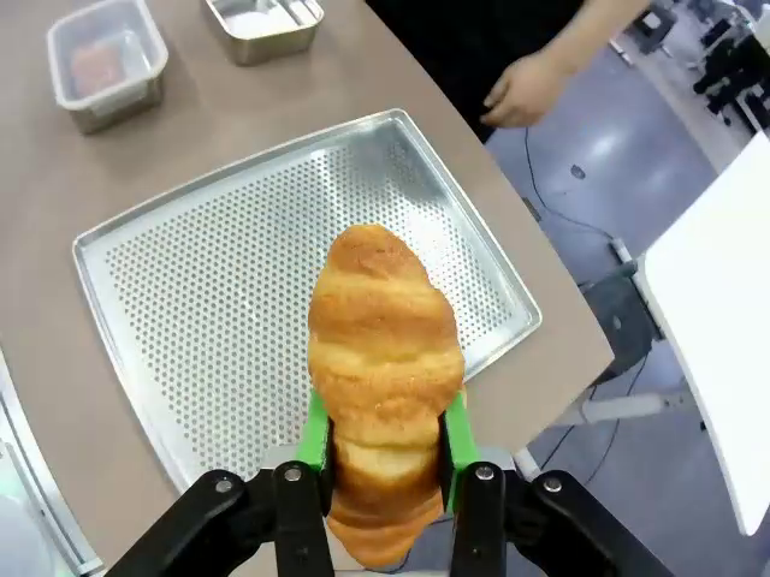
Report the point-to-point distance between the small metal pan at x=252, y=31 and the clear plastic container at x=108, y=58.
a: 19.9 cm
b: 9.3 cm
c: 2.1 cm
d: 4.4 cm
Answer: a
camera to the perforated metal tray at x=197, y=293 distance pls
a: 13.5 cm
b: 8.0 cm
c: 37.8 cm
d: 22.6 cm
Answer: c
